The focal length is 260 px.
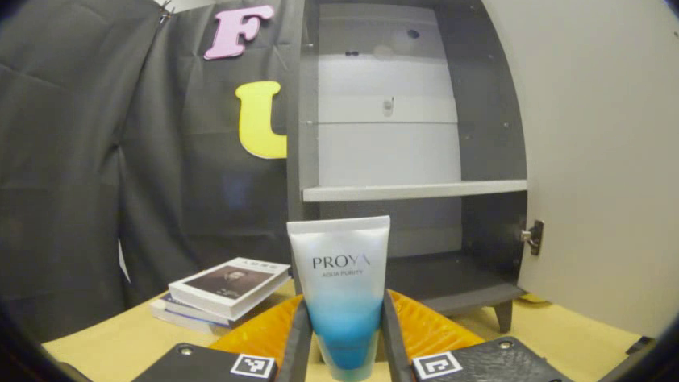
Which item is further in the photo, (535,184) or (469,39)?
(469,39)

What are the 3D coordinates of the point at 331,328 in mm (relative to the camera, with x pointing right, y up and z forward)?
(-4, -87, 125)

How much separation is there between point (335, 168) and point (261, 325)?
0.561 metres

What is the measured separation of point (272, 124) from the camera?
877 millimetres

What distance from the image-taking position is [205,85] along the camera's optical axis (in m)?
0.863

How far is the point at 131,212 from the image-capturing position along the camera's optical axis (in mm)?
818

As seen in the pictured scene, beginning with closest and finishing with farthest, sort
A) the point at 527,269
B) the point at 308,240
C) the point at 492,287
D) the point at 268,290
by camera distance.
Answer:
1. the point at 308,240
2. the point at 527,269
3. the point at 492,287
4. the point at 268,290

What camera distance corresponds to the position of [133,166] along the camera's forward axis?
0.806 meters

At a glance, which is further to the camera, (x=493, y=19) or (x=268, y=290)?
(x=268, y=290)

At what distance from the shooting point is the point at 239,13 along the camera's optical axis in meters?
0.868

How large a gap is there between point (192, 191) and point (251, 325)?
91.6 centimetres

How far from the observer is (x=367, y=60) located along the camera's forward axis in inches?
25.12

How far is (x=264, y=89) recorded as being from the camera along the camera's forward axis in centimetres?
87.4

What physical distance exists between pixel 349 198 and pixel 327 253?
0.756 ft

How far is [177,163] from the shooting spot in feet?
2.794

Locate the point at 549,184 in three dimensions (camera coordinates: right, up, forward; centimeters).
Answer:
(30.4, 0.1, 28.4)

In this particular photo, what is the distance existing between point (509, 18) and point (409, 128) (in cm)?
41.3

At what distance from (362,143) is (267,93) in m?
0.486

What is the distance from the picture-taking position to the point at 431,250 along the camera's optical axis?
25.36 inches

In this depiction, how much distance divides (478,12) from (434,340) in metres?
0.654

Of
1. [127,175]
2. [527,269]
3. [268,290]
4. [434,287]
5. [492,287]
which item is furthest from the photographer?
[127,175]

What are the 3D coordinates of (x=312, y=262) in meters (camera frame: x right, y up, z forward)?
(-0.013, -0.039, 0.119)
